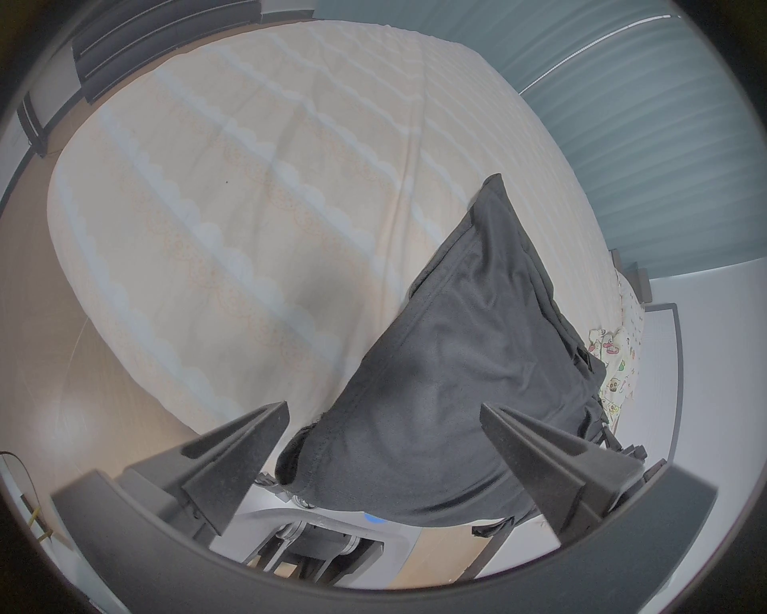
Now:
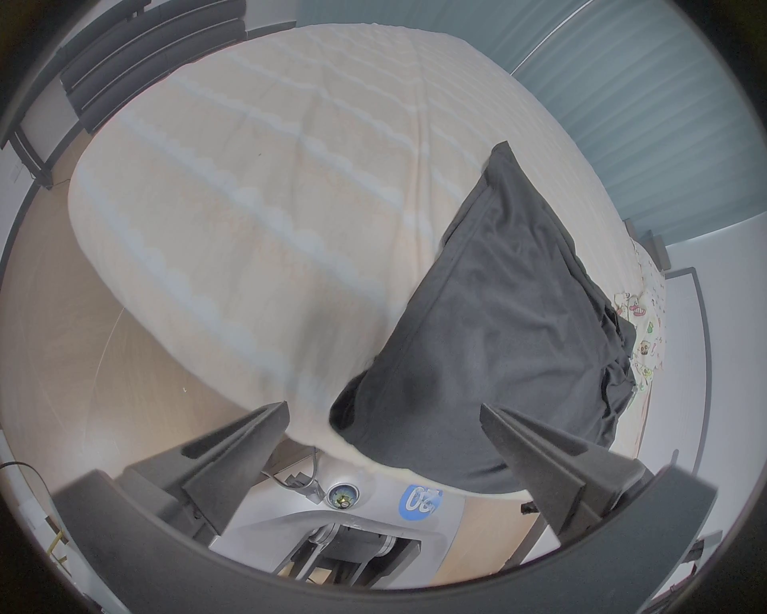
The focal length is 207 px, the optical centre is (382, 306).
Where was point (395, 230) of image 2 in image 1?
[360, 281]
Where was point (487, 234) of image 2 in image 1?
[462, 282]
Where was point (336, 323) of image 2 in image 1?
[290, 377]
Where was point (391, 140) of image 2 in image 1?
[373, 170]
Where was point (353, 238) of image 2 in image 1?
[313, 290]
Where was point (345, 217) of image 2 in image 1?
[308, 265]
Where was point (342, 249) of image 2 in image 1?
[300, 301]
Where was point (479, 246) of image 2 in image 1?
[449, 298]
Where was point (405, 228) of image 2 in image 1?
[371, 278]
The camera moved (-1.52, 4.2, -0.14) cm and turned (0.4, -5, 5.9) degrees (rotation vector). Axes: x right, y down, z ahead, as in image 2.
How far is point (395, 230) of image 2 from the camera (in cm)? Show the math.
In image 1: (360, 281)
Lens distortion: small
Corrected for the turn = (360, 281) rotated by (-0.4, 5, -5.9) degrees = (376, 284)
Disparity in y = 284 - 230 = 54 px
Pixels from centre = 284 - 306 = -22 px
Depth = (focal length * move down - pixels from centre * move ahead) / disparity = (207 * 4.2 - (-22) * (-0.14)) / 54 = (869.4 - 3.08) / 54 = 866.32 / 54 = 16.0 cm
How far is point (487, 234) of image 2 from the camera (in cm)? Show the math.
In image 1: (462, 282)
Lens distortion: too large to triangulate
Depth by eye ≈ 18.0 cm
